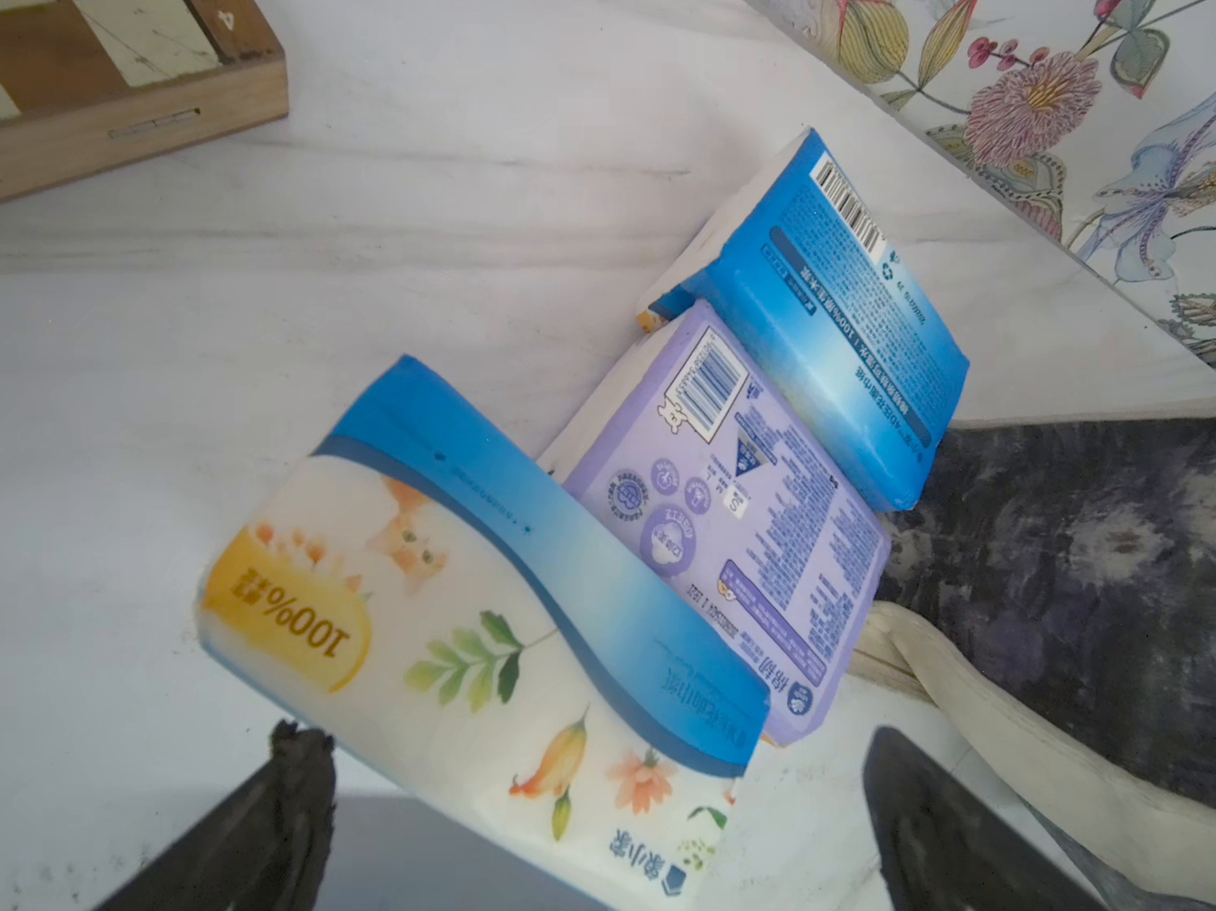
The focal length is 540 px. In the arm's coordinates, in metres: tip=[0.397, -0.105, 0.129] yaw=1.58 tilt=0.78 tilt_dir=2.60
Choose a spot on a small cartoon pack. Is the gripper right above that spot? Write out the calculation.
Small cartoon pack: pixel (490, 654)
Where the gripper would land: (542, 719)
Gap right in the picture ≈ -0.013 m
Gap up in the picture ≈ 0.013 m
Picture right, in the arm's axes = (cos(yaw), sin(yaw)) = (cos(1.58), sin(1.58)) = (-0.009, 1.000)
Picture up, in the arm's axes = (-sin(yaw), cos(yaw)) = (-1.000, -0.009)
Move = gap right × picture right + gap up × picture up = -0.013 × (-0.009, 1.000) + 0.013 × (-1.000, -0.009) = (-0.013, -0.013) m
New position = tip + move = (0.397, -0.105) + (-0.013, -0.013) = (0.384, -0.118) m
Length of the move = √((-0.013)² + (-0.013)²) = 0.018 m
Lined up (within 0.02 m)? 0.018 < 0.02, so yes
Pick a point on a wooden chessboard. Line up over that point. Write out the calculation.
Wooden chessboard: pixel (47, 94)
Where the gripper would land: (542, 719)
Gap right in the picture ≈ -0.120 m
Gap up in the picture ≈ 0.145 m
Picture right, in the arm's axes = (cos(yaw), sin(yaw)) = (cos(1.58), sin(1.58)) = (-0.009, 1.000)
Picture up, in the arm's axes = (-sin(yaw), cos(yaw)) = (-1.000, -0.009)
Move = gap right × picture right + gap up × picture up = -0.120 × (-0.009, 1.000) + 0.145 × (-1.000, -0.009) = (-0.144, -0.121) m
New position = tip + move = (0.397, -0.105) + (-0.144, -0.121) = (0.253, -0.226) m
Length of the move = √((-0.144)² + (-0.121)²) = 0.188 m
Lined up before the move (within 0.02 m)? 0.188 ≥ 0.02, so no
